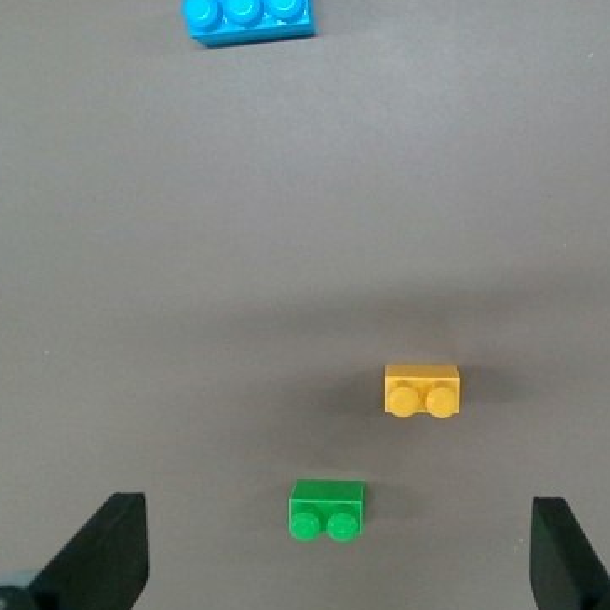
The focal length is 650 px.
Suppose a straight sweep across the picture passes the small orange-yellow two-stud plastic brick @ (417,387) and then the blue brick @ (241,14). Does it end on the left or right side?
Left.
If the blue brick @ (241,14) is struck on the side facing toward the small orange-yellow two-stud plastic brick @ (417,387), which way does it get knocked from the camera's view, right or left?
Left.
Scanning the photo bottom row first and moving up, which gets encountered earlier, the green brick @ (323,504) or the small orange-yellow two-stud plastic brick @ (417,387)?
The green brick.
